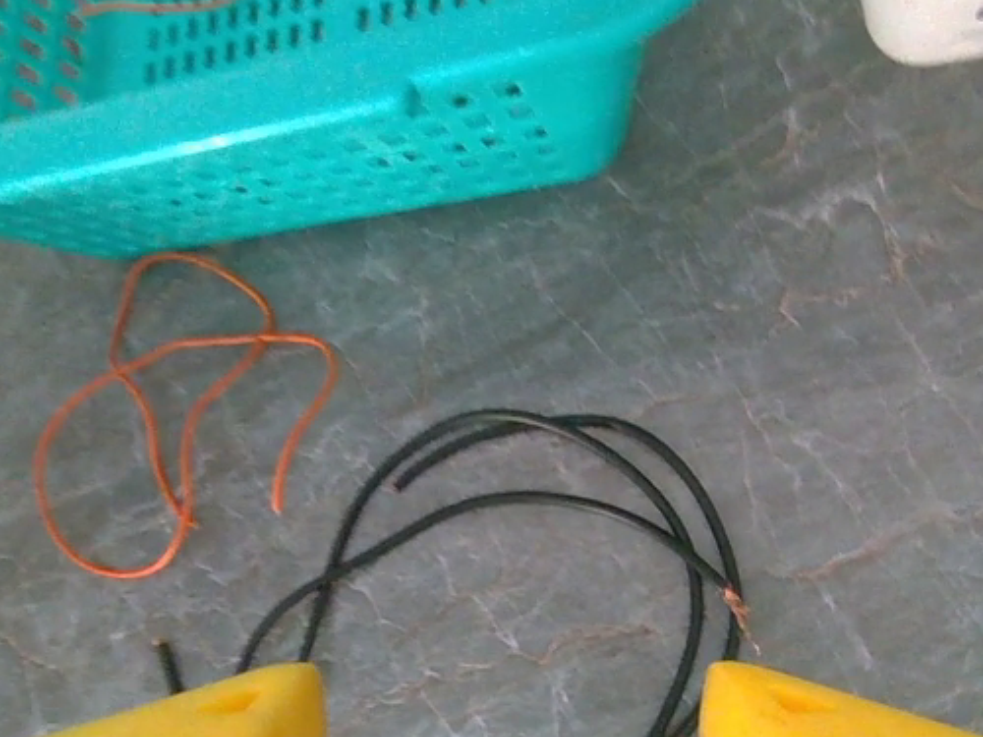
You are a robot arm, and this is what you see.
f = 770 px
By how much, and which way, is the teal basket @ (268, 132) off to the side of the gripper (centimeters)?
4.5 to the left
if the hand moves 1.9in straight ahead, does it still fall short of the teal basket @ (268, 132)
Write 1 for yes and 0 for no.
1
